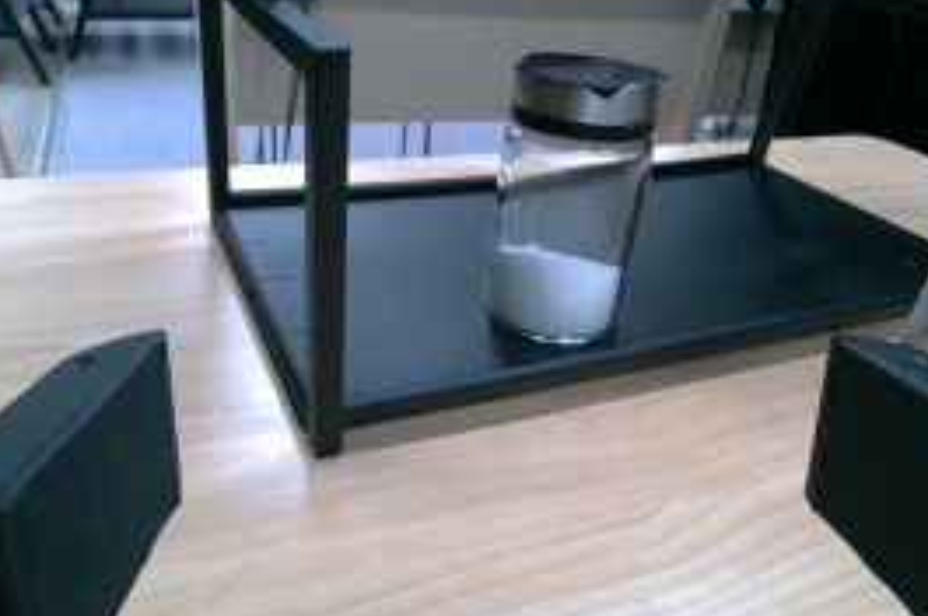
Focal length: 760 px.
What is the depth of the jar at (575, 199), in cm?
28.8
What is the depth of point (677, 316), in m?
0.344
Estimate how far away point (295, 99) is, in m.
1.516
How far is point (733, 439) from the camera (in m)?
0.288
